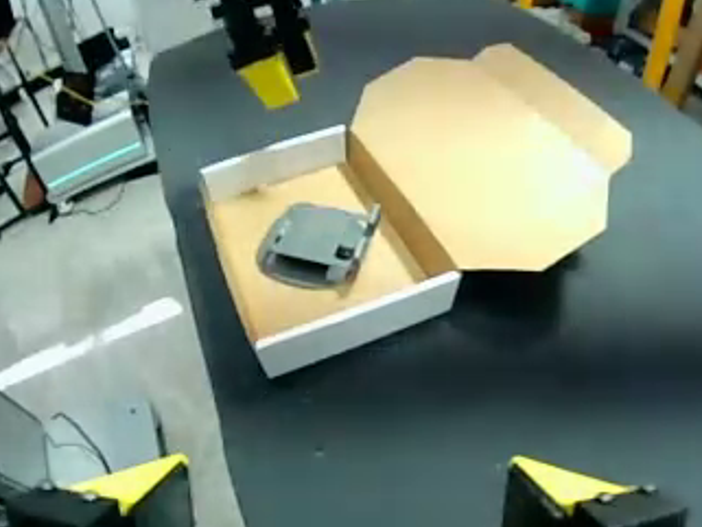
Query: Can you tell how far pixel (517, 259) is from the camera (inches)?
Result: 11.5 inches.
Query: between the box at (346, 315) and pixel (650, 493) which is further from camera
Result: The box at (346, 315).
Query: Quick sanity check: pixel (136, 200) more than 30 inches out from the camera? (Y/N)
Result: Y.
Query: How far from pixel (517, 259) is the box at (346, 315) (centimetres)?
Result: 11.9 centimetres.
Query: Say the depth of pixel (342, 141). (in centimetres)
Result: 42.4 centimetres.
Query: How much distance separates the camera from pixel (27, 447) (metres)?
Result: 0.811 metres.
